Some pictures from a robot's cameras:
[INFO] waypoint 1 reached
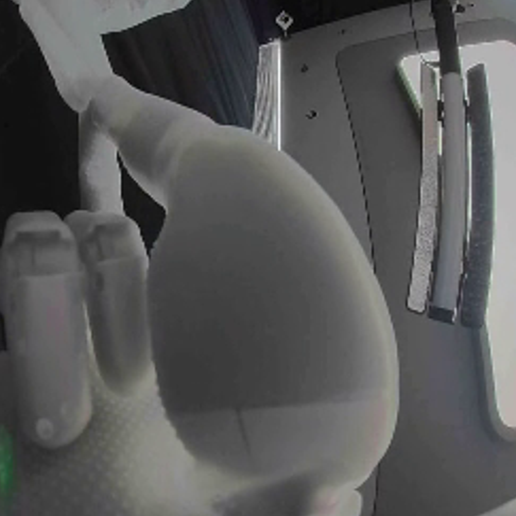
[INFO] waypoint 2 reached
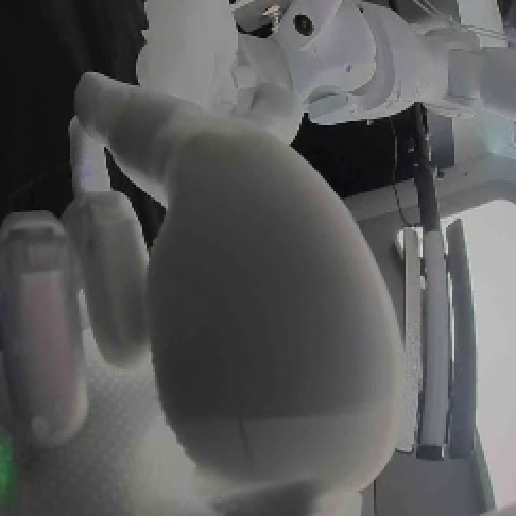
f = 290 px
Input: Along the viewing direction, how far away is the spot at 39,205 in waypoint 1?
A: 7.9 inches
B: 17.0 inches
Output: B
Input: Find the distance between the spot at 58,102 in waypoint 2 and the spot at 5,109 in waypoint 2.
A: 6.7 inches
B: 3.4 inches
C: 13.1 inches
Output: A
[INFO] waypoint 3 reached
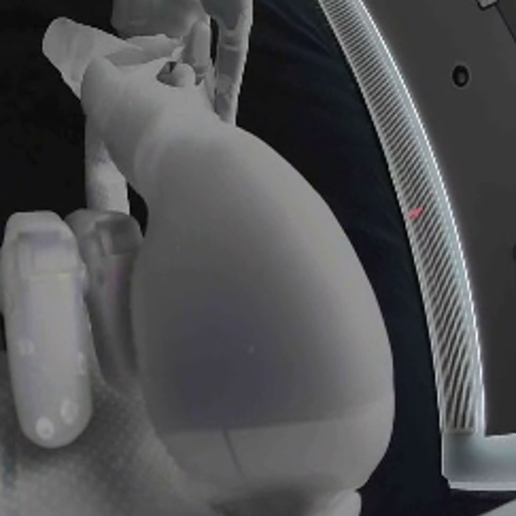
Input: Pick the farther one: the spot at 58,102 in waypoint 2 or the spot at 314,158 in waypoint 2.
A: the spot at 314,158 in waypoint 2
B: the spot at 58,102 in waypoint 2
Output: A
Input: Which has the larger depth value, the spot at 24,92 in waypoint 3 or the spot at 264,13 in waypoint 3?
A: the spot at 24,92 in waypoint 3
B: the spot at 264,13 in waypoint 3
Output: B
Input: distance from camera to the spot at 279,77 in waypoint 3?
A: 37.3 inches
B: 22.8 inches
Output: A
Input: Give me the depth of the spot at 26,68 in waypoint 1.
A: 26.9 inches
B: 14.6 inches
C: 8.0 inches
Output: B
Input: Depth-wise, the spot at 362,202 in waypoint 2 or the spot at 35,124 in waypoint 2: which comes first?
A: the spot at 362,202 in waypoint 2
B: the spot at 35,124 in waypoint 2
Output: B
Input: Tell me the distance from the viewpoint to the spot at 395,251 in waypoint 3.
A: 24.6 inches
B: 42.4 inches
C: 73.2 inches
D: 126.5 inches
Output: B
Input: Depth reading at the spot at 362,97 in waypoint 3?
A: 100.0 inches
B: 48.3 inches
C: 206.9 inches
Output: B
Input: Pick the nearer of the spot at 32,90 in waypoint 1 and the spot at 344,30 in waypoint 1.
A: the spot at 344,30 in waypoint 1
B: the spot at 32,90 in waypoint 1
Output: B
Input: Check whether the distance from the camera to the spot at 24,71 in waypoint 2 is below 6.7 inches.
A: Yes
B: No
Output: B
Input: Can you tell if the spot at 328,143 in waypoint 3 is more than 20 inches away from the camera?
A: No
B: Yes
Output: B
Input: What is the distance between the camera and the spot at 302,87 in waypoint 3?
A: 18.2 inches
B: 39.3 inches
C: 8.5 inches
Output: B
